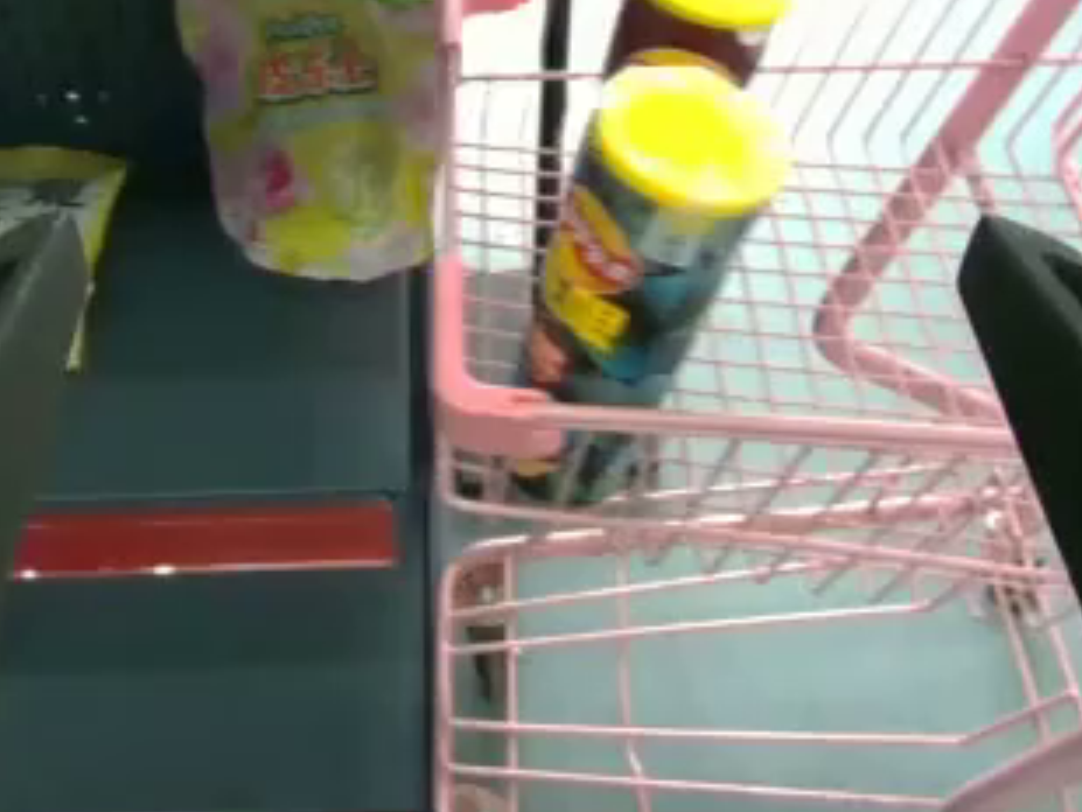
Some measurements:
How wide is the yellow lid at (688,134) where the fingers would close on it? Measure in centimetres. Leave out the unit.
6.4
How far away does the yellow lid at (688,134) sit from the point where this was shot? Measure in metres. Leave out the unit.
0.379
